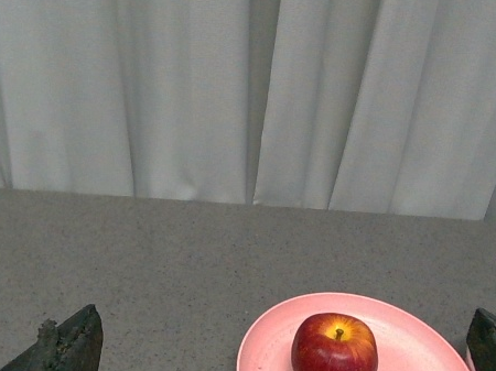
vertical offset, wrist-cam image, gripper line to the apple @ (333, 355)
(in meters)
0.204 metres down
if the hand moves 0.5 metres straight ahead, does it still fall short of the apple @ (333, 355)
No
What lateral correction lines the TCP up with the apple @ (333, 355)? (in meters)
0.069 metres to the right
